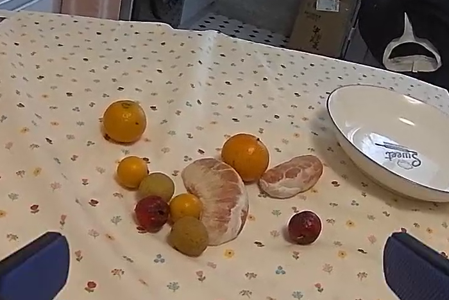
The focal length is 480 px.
How far should the jaws open to grab the orange fruit seen at (245,153)?

4.1 centimeters

Need depth of the orange fruit seen at (245,153) from the camera.

40.7 centimeters

Which object, the white plate seen at (402,141) or the yellow-brown round fruit seen at (188,234), has more distance to the camera?

the white plate

what's the real distance the orange fruit seen at (245,153) to the yellow-brown round fruit seen at (188,234)

10.6 centimeters

